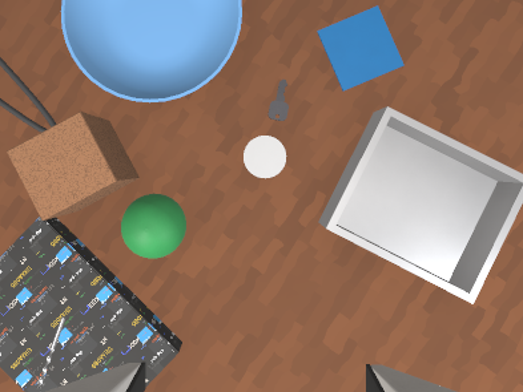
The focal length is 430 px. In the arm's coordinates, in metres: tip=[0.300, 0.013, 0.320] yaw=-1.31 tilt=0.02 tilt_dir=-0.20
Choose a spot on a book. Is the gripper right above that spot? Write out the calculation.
Book: at (48, 292)
Spot straight below the gripper: (251, 230)
Gap right in the image ~ -0.183 m
Gap up in the image ~ -0.053 m
Image right, in the arm's axes = (cos(yaw), sin(yaw)) = (cos(-1.31), sin(-1.31)) = (0.258, -0.966)
Image up, in the arm's axes = (-sin(yaw), cos(yaw)) = (0.966, 0.258)
Move = gap right * image right + gap up * image up = -0.183 * (0.258, -0.966) + (-0.053) * (0.966, 0.258) = (-0.098, 0.163) m
Target = tip + move = (0.300, 0.013) + (-0.098, 0.163) = (0.202, 0.176) m
Distance to move = sqrt((-0.098)**2 + 0.163**2) = 0.190 m
Lined up (within 0.02 m)? 0.190 >= 0.02, so no
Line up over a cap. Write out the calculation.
Cap: at (265, 157)
Spot straight below the gripper: (251, 230)
Gap right in the image ~ 0.013 m
Gap up in the image ~ 0.070 m
Image right, in the arm's axes = (cos(yaw), sin(yaw)) = (cos(-1.31), sin(-1.31)) = (0.258, -0.966)
Image up, in the arm's axes = (-sin(yaw), cos(yaw)) = (0.966, 0.258)
Move = gap right * image right + gap up * image up = 0.013 * (0.258, -0.966) + 0.070 * (0.966, 0.258) = (0.071, 0.006) m
Target = tip + move = (0.300, 0.013) + (0.071, 0.006) = (0.371, 0.019) m
Distance to move = sqrt(0.071**2 + 0.006**2) = 0.071 m
Lined up to begin with (within 0.02 m)? 0.071 >= 0.02, so no
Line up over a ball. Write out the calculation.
Ball: at (153, 226)
Spot straight below the gripper: (251, 230)
Gap right in the image ~ -0.081 m
Gap up in the image ~ 0.012 m
Image right, in the arm's axes = (cos(yaw), sin(yaw)) = (cos(-1.31), sin(-1.31)) = (0.258, -0.966)
Image up, in the arm's axes = (-sin(yaw), cos(yaw)) = (0.966, 0.258)
Move = gap right * image right + gap up * image up = -0.081 * (0.258, -0.966) + 0.012 * (0.966, 0.258) = (-0.009, 0.081) m
Target = tip + move = (0.300, 0.013) + (-0.009, 0.081) = (0.291, 0.094) m
Distance to move = sqrt((-0.009)**2 + 0.081**2) = 0.081 m
Lined up to begin with (within 0.02 m)? 0.081 >= 0.02, so no
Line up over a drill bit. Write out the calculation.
Drill bit: at (52, 348)
Spot straight below the gripper: (251, 230)
Gap right in the image ~ -0.177 m
Gap up in the image ~ -0.100 m
Image right, in the arm's axes = (cos(yaw), sin(yaw)) = (cos(-1.31), sin(-1.31)) = (0.258, -0.966)
Image up, in the arm's axes = (-sin(yaw), cos(yaw)) = (0.966, 0.258)
Move = gap right * image right + gap up * image up = -0.177 * (0.258, -0.966) + (-0.100) * (0.966, 0.258) = (-0.142, 0.145) m
Target = tip + move = (0.300, 0.013) + (-0.142, 0.145) = (0.158, 0.158) m
Distance to move = sqrt((-0.142)**2 + 0.145**2) = 0.203 m
Lined up to begin with (within 0.02 m)? 0.203 >= 0.02, so no
